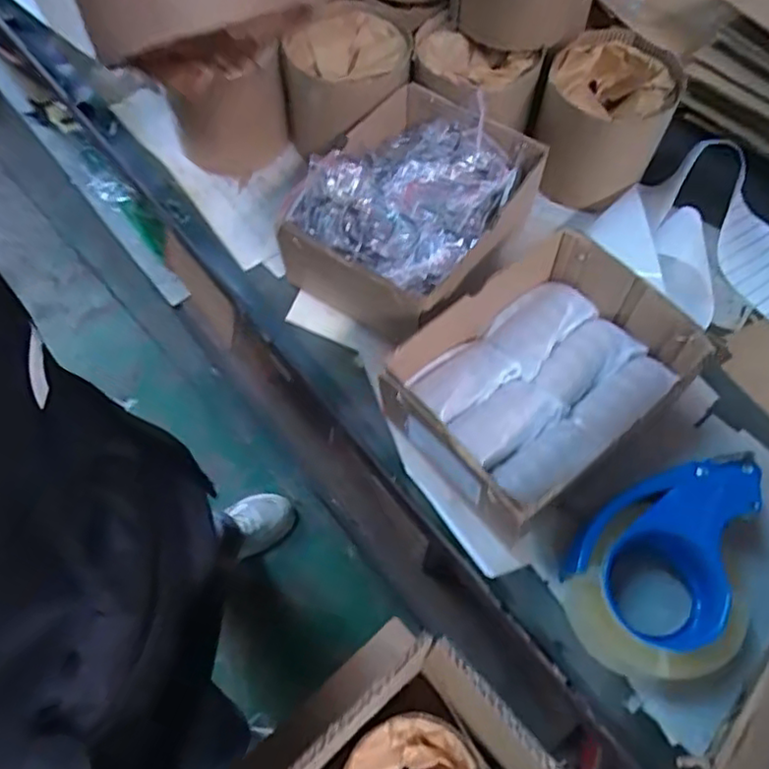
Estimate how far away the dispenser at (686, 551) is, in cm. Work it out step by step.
Endpoints: (686, 461), (686, 680)
True span ≈ 15.6 cm
Span in pixels = 680 - 461 = 219 px
Focal length ≈ 660 px
Depth = focal length · true span / span in pixels = 660 · 15.6 / 219 = 47.0 cm
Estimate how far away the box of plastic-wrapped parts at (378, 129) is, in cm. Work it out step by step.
Endpoints: (491, 120), (319, 300)
True span ≈ 22.5 cm
Span in pixels = √((491 - 319)² + (300 - 120)²) = 249 px
Depth = focal length · true span / span in pixels = 660 · 22.5 / 249 = 59.6 cm
